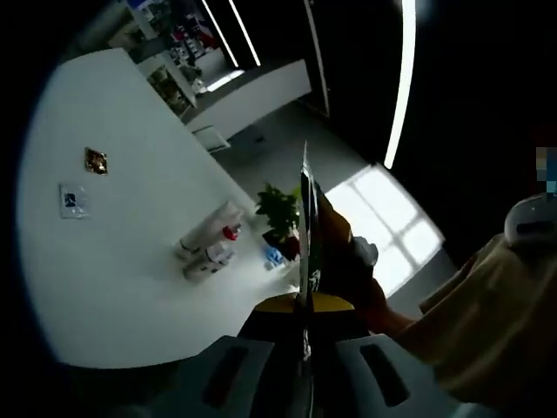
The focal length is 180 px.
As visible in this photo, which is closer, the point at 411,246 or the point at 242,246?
the point at 242,246

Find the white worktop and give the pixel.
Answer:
(122, 261)

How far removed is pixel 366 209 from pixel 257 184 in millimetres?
1766

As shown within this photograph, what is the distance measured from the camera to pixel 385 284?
2115 millimetres

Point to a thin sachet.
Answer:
(306, 227)

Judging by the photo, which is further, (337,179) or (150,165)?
(337,179)

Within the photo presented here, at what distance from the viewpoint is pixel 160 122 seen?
22.18 inches

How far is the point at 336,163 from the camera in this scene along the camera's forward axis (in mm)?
2876

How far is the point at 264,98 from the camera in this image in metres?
2.467

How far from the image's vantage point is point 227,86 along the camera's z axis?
222.2 centimetres

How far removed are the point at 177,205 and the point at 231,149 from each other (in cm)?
327.1

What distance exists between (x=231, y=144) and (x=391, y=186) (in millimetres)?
3051

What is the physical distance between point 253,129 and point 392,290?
12.179ft

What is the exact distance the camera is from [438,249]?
206.9 cm

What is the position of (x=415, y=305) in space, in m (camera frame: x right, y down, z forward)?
(1.571, 1.213, 1.860)

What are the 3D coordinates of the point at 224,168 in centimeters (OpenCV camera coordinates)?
(-136.6, -84.6, 317.8)

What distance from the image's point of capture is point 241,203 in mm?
1287

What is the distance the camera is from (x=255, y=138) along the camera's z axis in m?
3.300

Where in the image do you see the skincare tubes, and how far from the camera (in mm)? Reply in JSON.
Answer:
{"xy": [205, 263], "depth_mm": 317}

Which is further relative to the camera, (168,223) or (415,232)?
(415,232)
